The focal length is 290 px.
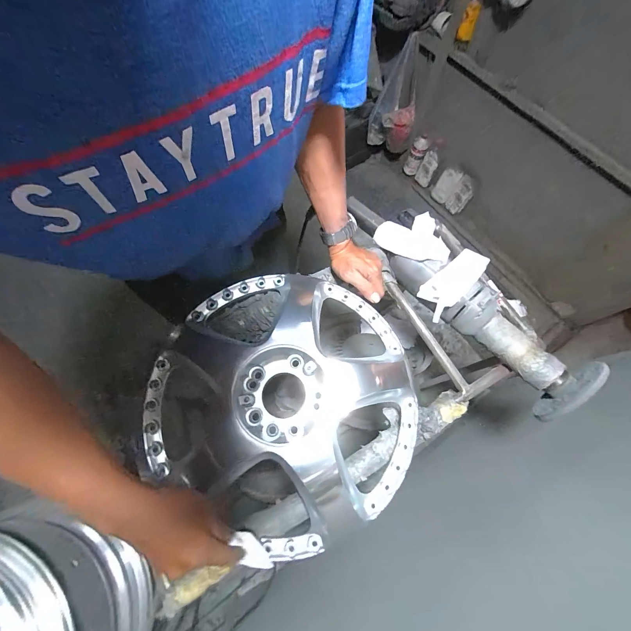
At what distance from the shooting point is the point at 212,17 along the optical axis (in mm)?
178

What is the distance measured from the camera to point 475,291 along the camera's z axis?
507mm

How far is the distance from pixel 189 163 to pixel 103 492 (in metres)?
0.329

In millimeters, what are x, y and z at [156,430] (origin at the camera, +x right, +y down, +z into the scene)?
(-246, 178, 452)

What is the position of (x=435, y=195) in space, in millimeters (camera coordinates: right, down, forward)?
(598, -598, 1448)

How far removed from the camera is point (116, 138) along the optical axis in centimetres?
19.8

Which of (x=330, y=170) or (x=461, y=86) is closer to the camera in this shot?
(x=330, y=170)

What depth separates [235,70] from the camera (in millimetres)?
209

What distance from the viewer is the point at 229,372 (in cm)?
45.3

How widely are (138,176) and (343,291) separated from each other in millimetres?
376

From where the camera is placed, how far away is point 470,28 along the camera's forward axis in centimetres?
100.5

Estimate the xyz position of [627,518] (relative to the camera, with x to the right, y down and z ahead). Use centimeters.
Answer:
(65.4, 42.5, 61.0)

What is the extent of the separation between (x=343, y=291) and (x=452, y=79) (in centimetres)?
116.0

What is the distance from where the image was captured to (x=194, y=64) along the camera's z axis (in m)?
0.190

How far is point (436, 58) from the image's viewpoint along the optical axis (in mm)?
1113

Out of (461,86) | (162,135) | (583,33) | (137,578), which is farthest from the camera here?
(461,86)

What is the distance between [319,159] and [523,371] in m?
0.476

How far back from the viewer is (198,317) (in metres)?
0.516

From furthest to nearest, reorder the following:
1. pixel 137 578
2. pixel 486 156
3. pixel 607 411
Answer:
1. pixel 486 156
2. pixel 607 411
3. pixel 137 578

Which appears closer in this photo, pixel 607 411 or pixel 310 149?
pixel 310 149

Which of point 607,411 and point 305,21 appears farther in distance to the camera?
point 607,411

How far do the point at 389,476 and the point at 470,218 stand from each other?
133.0 cm

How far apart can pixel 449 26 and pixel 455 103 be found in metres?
0.246
